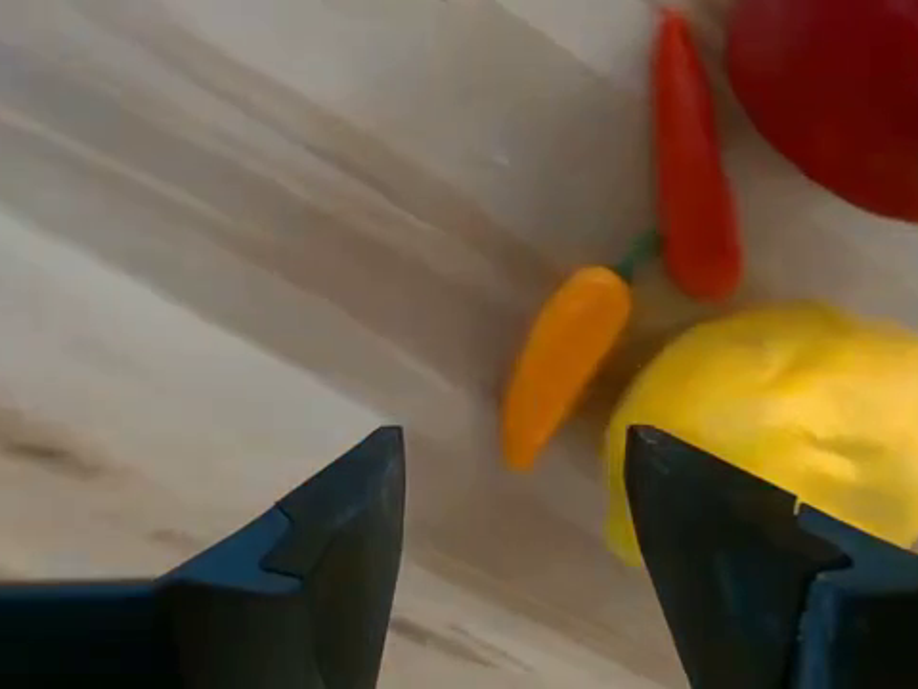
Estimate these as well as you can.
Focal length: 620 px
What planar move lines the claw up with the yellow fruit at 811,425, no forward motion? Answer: Jog 5.1 centimeters right and 0.3 centimeters up.
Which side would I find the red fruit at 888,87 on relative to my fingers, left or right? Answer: Right.
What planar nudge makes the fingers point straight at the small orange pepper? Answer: Go 0.8 centimeters right and 0.6 centimeters up.
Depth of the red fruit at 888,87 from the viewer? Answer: It's about 8.1 centimeters away.
